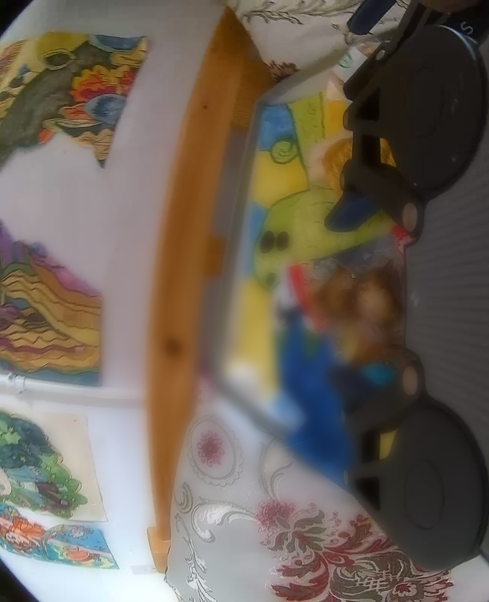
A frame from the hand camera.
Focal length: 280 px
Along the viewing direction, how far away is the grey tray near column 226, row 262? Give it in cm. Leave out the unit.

31.2

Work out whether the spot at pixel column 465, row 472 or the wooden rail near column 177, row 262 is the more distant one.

wooden rail near column 177, row 262

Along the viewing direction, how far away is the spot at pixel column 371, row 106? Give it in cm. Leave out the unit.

7.4

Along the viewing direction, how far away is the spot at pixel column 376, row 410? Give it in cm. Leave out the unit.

7.4

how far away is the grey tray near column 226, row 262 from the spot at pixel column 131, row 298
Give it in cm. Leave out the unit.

13.7

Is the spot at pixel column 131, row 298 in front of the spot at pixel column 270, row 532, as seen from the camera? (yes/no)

no

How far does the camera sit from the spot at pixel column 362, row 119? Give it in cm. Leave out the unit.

7.7

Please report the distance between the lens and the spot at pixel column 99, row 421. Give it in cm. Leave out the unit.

33.0

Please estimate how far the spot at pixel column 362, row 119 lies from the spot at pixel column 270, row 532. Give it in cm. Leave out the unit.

28.1

